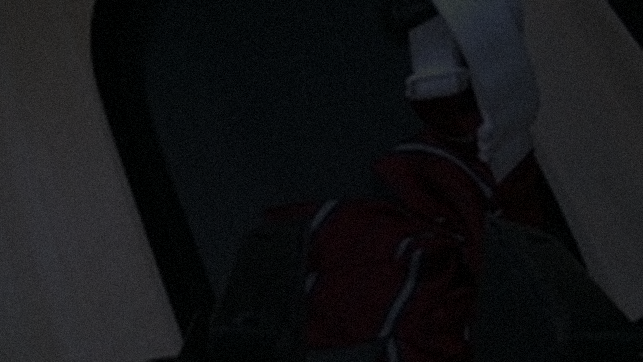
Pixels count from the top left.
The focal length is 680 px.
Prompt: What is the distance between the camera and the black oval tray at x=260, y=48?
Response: Roughly 13.0 inches

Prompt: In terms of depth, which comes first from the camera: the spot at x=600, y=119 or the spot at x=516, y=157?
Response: The spot at x=516, y=157

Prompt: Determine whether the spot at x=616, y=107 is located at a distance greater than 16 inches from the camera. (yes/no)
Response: No

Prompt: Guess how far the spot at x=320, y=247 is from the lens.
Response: Roughly 11.4 inches

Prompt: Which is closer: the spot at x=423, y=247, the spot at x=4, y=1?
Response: The spot at x=423, y=247

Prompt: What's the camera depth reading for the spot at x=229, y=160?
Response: Roughly 12.3 inches

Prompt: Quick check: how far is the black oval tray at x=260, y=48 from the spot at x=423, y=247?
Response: Roughly 5.0 inches

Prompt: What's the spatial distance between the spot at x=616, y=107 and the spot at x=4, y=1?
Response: Roughly 12.1 inches

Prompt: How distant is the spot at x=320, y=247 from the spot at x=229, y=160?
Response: Roughly 2.4 inches

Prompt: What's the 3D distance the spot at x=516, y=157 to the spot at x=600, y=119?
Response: Roughly 6.6 inches

